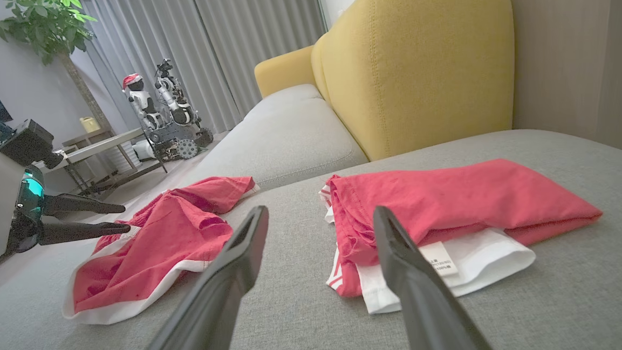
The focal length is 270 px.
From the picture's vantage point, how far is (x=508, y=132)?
46.2 cm

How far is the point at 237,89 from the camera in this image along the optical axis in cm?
366.1

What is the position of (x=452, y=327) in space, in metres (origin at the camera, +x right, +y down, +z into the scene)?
(0.033, 0.036, 0.059)

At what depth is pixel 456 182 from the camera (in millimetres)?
261

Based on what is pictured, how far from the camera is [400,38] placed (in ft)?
1.668

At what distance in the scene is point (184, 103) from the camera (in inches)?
114.53

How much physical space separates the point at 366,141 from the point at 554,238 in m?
0.511

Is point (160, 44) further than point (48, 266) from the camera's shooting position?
Yes

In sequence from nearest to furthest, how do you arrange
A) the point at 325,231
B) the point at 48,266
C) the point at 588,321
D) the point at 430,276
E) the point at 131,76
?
1. the point at 430,276
2. the point at 588,321
3. the point at 325,231
4. the point at 48,266
5. the point at 131,76

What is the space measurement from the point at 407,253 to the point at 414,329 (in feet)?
0.074

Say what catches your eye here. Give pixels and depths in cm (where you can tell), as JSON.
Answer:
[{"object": "low table", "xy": [101, 143]}, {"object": "plant", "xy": [41, 19], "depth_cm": 253.1}, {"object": "yellow cushion", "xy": [419, 57], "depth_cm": 51.7}]

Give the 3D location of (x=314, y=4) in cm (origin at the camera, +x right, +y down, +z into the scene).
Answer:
(4.9, -206.8, 333.5)

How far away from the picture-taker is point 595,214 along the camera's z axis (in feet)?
0.674

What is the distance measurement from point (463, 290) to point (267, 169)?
1.809ft

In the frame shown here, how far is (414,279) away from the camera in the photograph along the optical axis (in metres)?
0.074

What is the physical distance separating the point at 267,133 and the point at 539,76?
74.0 centimetres

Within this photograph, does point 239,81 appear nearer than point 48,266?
No

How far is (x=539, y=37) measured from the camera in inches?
18.80
